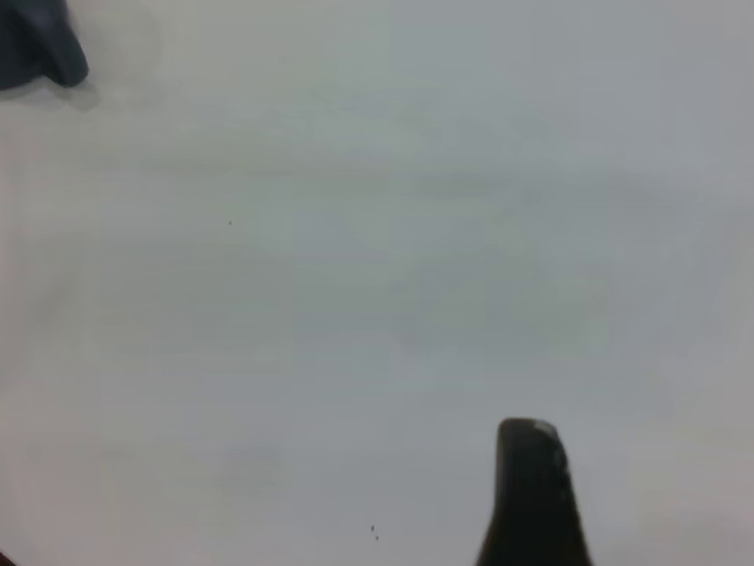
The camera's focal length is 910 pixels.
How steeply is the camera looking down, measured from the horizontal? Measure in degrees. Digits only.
66

